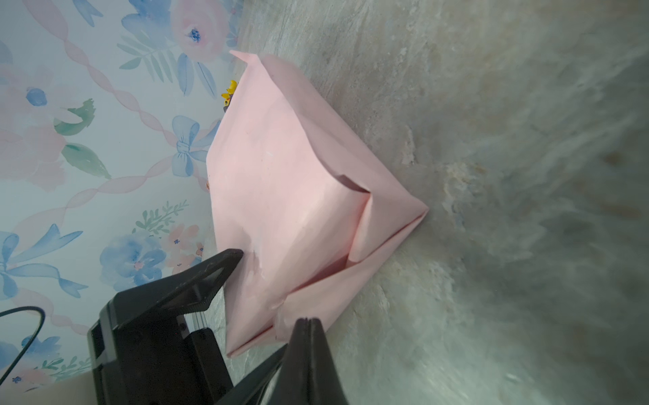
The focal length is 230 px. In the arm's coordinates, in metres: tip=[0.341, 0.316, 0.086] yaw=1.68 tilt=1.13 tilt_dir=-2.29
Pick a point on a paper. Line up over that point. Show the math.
Paper: pixel (312, 206)
Going straight down, the gripper lands at: (405, 311)
Offset right in the picture ≈ 0.005 m (measured in the arm's xy plane; from this camera angle, the point appears left of the landing spot)
Offset up in the picture ≈ 0.050 m
Picture right, in the arm's axes = (cos(yaw), sin(yaw)) = (cos(1.68), sin(1.68)) = (-0.109, 0.994)
Picture up, in the arm's axes = (-sin(yaw), cos(yaw)) = (-0.994, -0.109)
Move = offset right × picture right + offset up × picture up = 0.005 × (-0.109, 0.994) + 0.050 × (-0.994, -0.109) = (-0.050, 0.000) m
New position = tip + move = (0.341, 0.316) + (-0.050, 0.000) = (0.291, 0.316) m
Distance to move = √((-0.050)² + 0.000²) = 0.050 m
Already lined up (within 0.02 m)? 0.050 ≥ 0.02, so no
